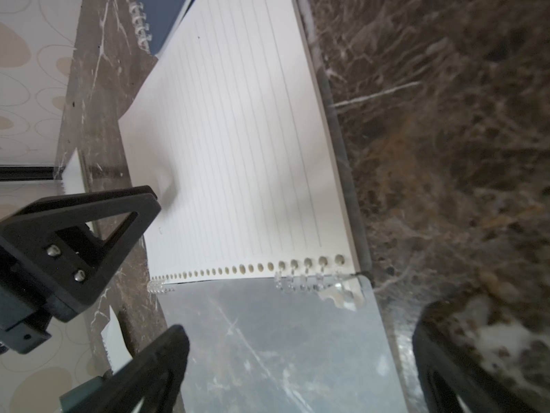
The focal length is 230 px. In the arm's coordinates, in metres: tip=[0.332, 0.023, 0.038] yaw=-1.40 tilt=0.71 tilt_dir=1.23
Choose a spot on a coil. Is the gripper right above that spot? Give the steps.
Coil: pixel (303, 279)
Spot straight below the gripper: (336, 302)
Gap right in the picture ≈ -0.022 m
Gap up in the picture ≈ 0.006 m
Picture right, in the arm's axes = (cos(yaw), sin(yaw)) = (cos(-1.40), sin(-1.40)) = (0.170, -0.985)
Picture up, in the arm's axes = (-sin(yaw), cos(yaw)) = (0.985, 0.170)
Move = gap right × picture right + gap up × picture up = -0.022 × (0.170, -0.985) + 0.006 × (0.985, 0.170) = (0.002, 0.023) m
New position = tip + move = (0.332, 0.023) + (0.002, 0.023) = (0.334, 0.046) m
Length of the move = √(0.002² + 0.023²) = 0.023 m
Lined up (within 0.02 m)? 0.023 ≥ 0.02, so no
